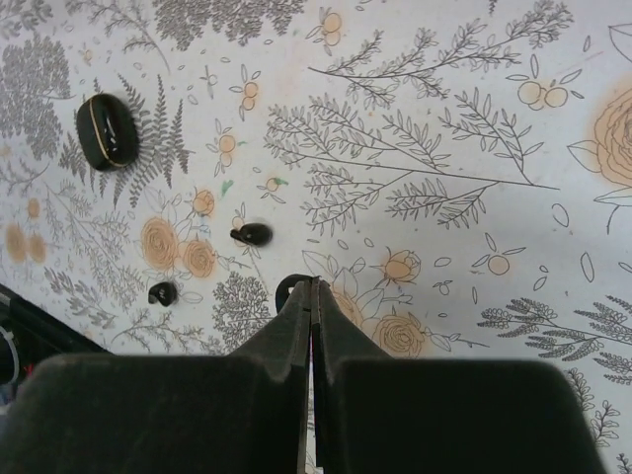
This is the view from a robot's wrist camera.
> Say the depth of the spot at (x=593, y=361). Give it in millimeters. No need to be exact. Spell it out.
One hundred sixty-eight millimetres.
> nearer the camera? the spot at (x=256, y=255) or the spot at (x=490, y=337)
The spot at (x=490, y=337).
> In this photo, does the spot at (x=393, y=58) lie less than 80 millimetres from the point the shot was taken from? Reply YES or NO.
NO.
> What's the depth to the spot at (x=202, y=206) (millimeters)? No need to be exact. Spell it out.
Two hundred sixty-four millimetres.
